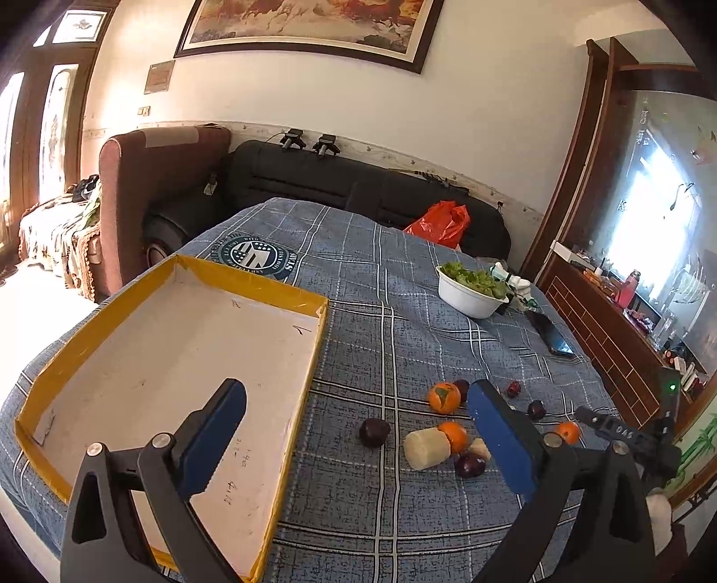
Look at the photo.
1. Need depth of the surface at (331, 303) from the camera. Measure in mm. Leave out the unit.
405
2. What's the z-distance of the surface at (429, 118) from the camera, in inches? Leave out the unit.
56.1
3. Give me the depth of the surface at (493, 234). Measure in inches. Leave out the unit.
59.3
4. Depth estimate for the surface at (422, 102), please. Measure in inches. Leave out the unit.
54.1
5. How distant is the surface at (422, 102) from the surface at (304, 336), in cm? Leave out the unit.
173.1
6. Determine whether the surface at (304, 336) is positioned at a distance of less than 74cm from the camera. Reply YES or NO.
YES
